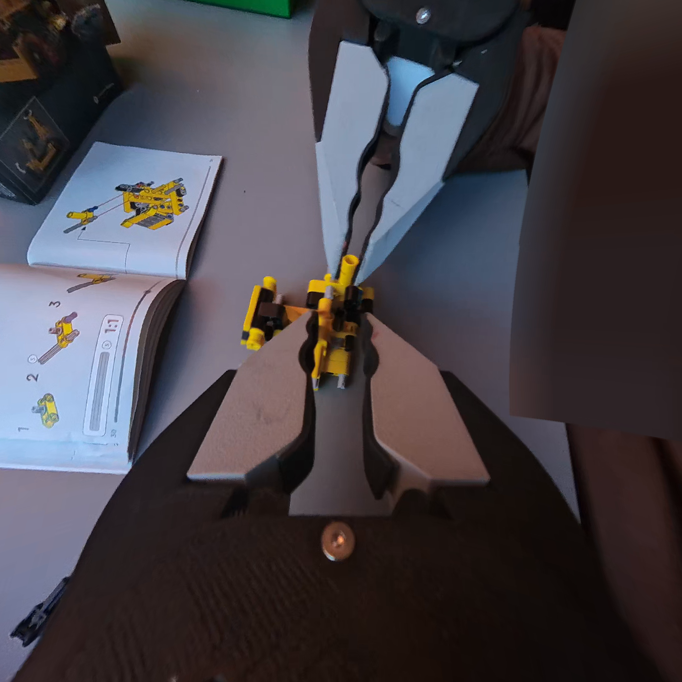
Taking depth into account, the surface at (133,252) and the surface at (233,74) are 0.222 metres apart.
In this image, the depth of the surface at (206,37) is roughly 0.297 metres.
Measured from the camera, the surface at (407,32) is 0.125 metres away.
